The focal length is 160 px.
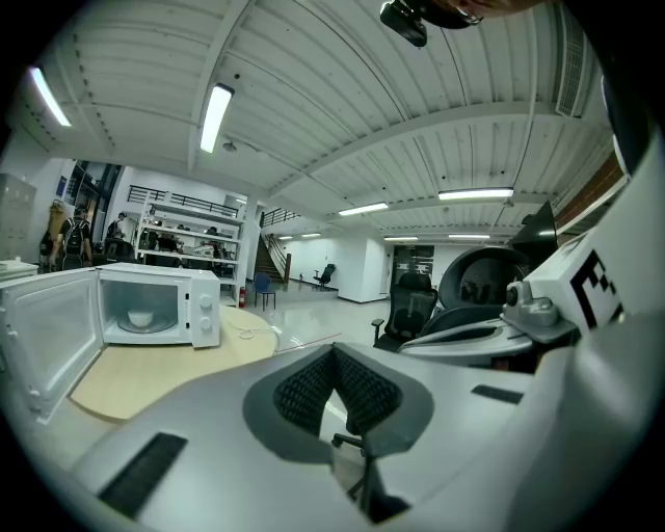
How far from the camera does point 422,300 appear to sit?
1557mm

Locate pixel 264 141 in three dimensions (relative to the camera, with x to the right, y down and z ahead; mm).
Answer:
(-1044, -1934, 1940)

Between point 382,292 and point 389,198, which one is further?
point 382,292

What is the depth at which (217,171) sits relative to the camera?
2661 millimetres

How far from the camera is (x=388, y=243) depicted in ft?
18.270

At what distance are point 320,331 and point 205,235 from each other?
2.769m

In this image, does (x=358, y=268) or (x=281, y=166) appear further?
(x=358, y=268)

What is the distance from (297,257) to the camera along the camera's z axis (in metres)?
6.436

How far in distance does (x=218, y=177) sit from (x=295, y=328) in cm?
358.8

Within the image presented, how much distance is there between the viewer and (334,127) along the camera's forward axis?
1.656 m

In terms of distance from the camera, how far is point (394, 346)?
1.410 meters

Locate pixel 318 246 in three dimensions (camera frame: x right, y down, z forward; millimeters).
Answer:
(-535, -786, 6069)

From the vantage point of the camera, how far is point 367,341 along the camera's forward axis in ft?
8.505

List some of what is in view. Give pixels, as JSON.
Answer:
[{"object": "bowl", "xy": [138, 319]}]

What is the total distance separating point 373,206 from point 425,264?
3.031 m

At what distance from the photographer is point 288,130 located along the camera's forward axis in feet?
5.694

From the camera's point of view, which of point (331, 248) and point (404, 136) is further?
point (331, 248)

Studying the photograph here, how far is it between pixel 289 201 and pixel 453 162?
3803mm
